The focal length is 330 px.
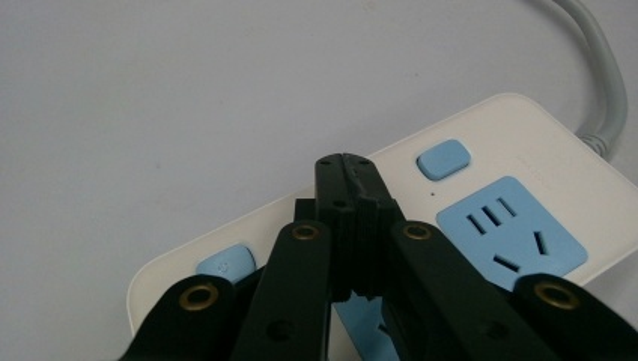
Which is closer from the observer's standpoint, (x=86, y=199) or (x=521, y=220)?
(x=521, y=220)

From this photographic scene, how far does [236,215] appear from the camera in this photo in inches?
5.74

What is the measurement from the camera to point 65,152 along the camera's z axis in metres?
0.17

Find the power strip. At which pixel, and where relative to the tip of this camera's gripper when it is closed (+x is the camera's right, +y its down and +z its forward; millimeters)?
(518, 203), offset (57, 0, -5)

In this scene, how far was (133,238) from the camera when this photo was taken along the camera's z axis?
0.14m

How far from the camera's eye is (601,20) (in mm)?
193

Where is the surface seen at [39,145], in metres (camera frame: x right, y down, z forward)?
(-0.148, -0.019, 0.171)

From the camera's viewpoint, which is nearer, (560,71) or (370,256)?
(370,256)

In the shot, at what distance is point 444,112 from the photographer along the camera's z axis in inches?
6.54

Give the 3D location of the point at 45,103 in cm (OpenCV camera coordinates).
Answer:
(-15.7, -4.5, 18.6)

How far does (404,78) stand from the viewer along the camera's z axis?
179 millimetres

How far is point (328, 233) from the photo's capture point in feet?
0.23

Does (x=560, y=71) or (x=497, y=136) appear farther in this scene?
(x=560, y=71)

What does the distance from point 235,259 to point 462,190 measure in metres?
0.08

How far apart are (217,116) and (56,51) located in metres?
0.13

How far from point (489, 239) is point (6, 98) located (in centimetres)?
26.0

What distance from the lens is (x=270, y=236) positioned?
0.11 meters

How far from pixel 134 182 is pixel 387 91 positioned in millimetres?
136
